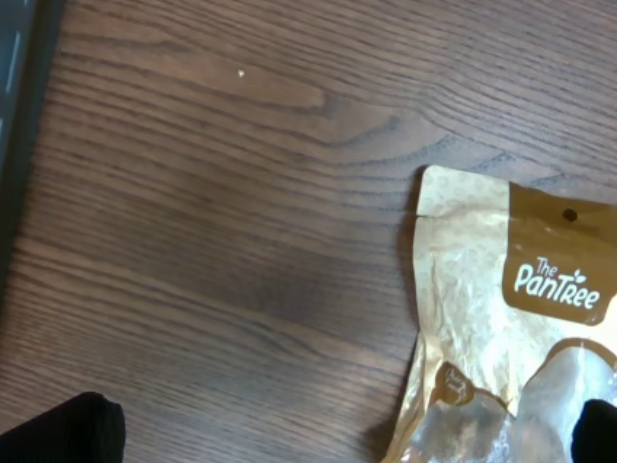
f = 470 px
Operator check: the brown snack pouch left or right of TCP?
Right
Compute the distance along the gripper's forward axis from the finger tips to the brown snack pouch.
Approx. 13.0cm
